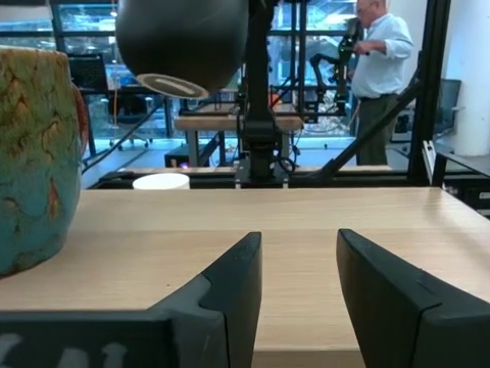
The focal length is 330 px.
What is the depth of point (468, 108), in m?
4.115
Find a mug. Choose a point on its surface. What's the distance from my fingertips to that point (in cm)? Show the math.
Where the fingertips would meet: pixel (298, 245), depth ≈ 11.0 cm
Mug: pixel (11, 106), depth ≈ 15.0 cm
Forward = object depth − fingertip depth = 15.0 − 11.0 = 4.0 cm
Right of the fingertips ≈ -12.8 cm
Down from the fingertips ≈ -5.6 cm
Distance = √(forward² + right² + down²) = √(4.0² + (-12.8)² + (-5.6)²) = 14.5 cm
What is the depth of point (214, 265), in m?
0.079
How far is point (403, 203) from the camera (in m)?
0.285
